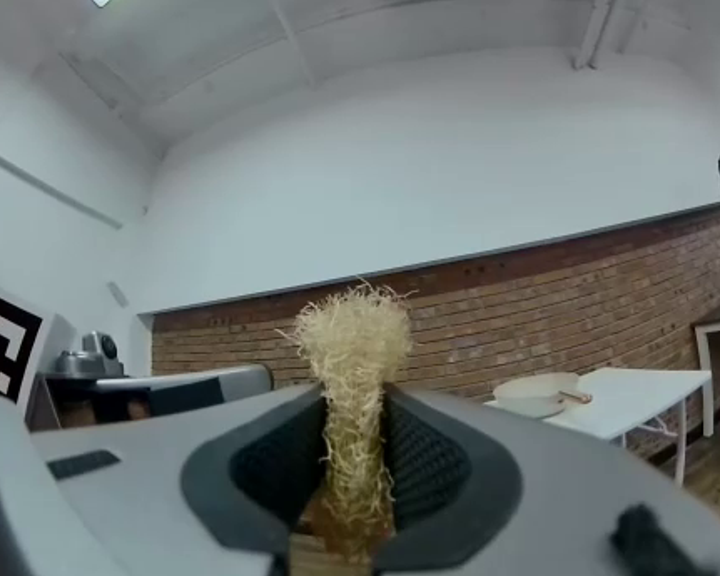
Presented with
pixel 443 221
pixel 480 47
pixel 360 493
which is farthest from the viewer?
pixel 480 47

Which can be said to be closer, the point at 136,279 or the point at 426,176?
the point at 426,176

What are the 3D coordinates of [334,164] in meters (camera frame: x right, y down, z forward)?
(-0.156, -0.767, 1.448)

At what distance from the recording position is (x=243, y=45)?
131.7 centimetres

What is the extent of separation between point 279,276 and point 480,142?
1406mm

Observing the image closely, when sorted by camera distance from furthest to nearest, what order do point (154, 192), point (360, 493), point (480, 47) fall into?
1. point (154, 192)
2. point (480, 47)
3. point (360, 493)

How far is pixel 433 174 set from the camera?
1286 millimetres

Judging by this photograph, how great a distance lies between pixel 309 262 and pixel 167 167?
1.998 meters

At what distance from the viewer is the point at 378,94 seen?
1506 mm

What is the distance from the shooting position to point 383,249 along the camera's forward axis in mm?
1266

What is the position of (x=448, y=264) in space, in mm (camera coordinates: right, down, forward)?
(476, -121, 1311)

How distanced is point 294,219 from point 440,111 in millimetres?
1177

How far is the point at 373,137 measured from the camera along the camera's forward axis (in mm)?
1428

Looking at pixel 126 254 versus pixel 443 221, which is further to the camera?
pixel 126 254

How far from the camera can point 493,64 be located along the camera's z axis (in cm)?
135.7

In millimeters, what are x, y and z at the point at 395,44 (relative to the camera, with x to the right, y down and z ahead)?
(284, -1873, 1429)

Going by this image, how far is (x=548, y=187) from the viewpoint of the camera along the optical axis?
1.119 meters

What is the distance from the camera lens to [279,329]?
4.810ft

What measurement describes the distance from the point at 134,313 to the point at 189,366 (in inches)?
27.71

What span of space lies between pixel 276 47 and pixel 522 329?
2532 mm

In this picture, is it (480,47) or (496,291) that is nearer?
(496,291)

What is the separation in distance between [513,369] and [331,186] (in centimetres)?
140.9

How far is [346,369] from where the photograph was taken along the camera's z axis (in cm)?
9.8
